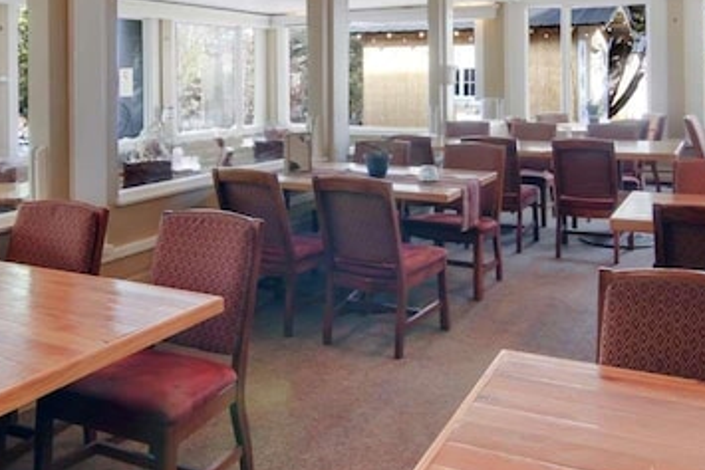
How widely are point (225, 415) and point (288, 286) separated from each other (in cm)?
115

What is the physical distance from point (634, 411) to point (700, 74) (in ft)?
32.1

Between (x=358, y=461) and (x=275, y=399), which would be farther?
(x=275, y=399)

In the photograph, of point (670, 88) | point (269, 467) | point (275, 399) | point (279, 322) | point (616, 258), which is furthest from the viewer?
point (670, 88)

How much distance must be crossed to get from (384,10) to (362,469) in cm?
971

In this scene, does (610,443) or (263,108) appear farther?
(263,108)

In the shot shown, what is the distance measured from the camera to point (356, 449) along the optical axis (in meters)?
3.04

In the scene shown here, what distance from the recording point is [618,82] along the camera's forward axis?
11432 mm

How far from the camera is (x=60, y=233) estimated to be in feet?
9.51

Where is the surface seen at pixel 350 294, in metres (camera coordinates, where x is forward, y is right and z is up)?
(4.99, -0.01, -0.36)

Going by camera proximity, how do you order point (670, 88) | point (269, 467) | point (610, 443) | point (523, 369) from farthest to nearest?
1. point (670, 88)
2. point (269, 467)
3. point (523, 369)
4. point (610, 443)

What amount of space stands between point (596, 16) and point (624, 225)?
28.5ft

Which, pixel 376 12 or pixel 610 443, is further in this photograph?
pixel 376 12

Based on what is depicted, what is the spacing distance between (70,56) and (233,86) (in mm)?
8567

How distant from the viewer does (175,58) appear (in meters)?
10.6

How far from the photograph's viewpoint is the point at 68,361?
1785mm

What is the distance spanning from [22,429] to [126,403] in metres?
0.68

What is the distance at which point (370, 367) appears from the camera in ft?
13.0

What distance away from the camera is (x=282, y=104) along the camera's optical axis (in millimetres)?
12617

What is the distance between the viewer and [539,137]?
339 inches

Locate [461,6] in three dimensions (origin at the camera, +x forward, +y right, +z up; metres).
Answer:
(10.86, 1.39, 2.91)

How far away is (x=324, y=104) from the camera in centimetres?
604

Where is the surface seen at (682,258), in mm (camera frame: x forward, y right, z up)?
(3008, 1175, -88)
